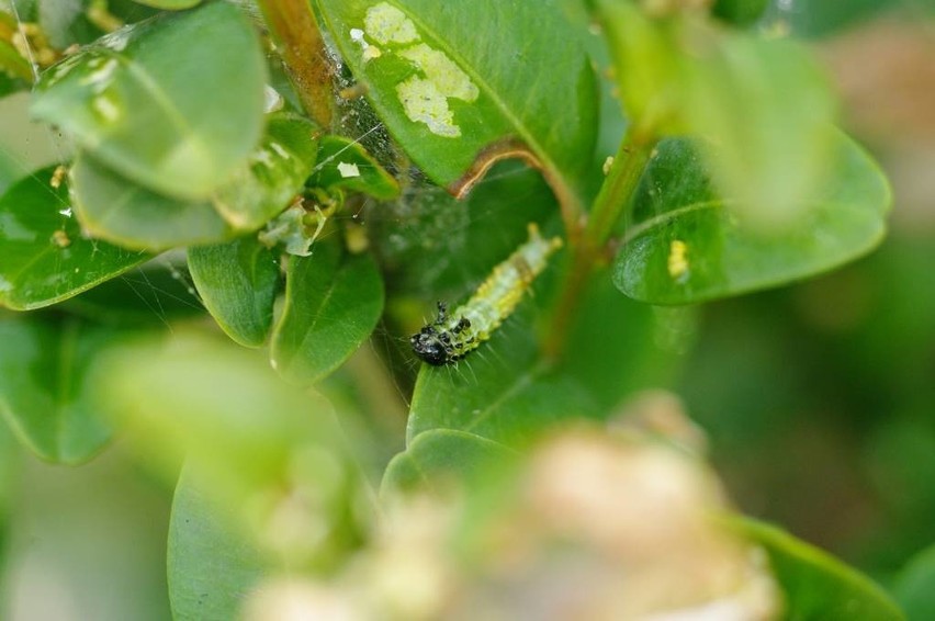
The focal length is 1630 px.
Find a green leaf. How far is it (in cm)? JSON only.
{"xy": [732, 251], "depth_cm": 11.3}
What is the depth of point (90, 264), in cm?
12.1
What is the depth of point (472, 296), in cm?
13.9
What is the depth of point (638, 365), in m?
0.152
